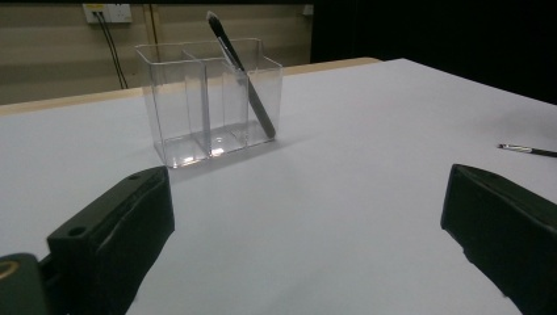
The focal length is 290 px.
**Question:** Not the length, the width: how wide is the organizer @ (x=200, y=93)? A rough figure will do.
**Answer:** 0.13 metres

